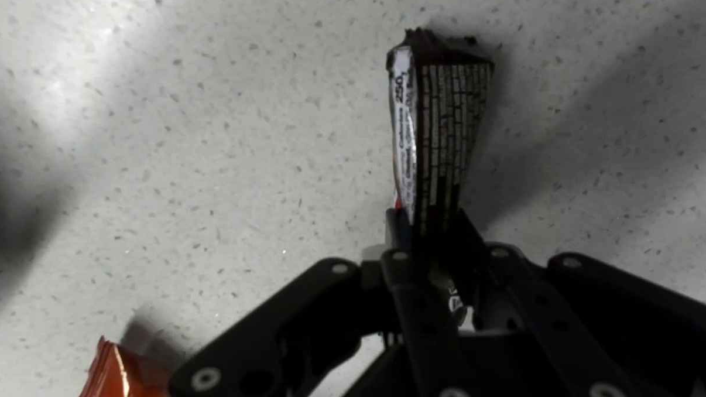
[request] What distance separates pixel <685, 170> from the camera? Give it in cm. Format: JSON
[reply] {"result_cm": 18.6}
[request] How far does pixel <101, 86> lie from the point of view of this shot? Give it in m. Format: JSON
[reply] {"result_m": 0.155}
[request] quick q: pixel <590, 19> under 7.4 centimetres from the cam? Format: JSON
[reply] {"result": false}
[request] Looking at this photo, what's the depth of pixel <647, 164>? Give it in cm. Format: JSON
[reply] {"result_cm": 18.3}
